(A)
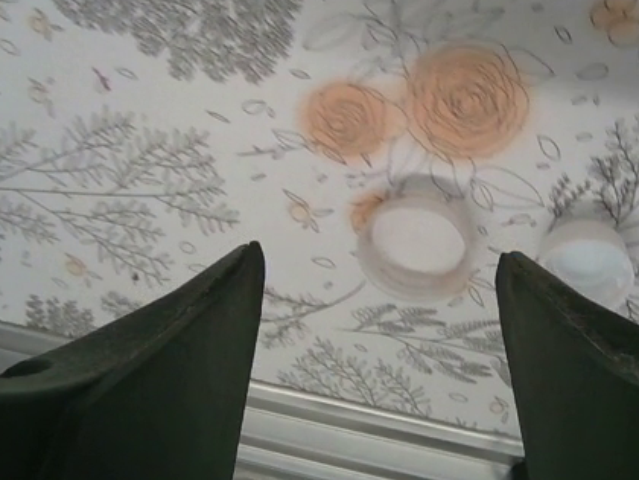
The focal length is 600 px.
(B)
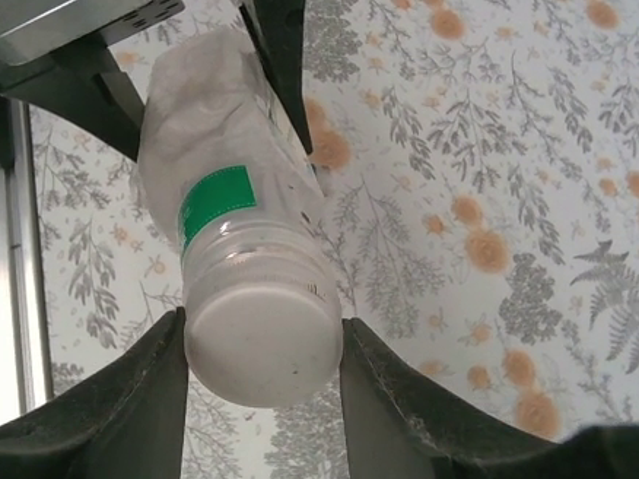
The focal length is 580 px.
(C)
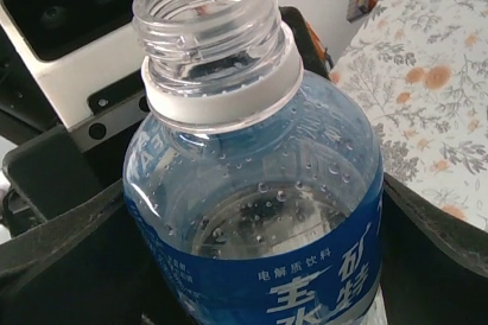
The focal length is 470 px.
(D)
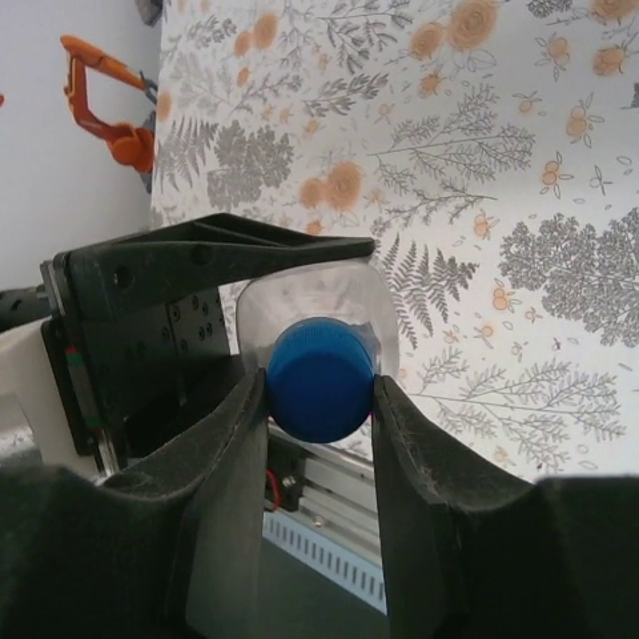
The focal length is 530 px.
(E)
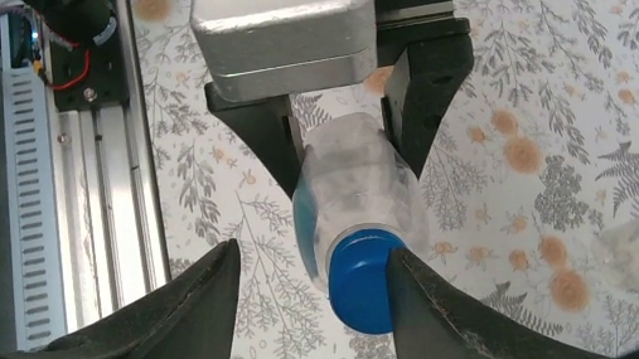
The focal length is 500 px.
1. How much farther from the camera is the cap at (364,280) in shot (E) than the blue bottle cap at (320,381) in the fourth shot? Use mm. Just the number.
31
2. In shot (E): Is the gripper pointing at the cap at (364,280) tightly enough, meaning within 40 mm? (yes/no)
Yes.
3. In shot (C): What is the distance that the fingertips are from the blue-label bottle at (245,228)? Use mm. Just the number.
53
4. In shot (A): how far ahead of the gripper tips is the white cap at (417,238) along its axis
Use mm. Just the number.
40
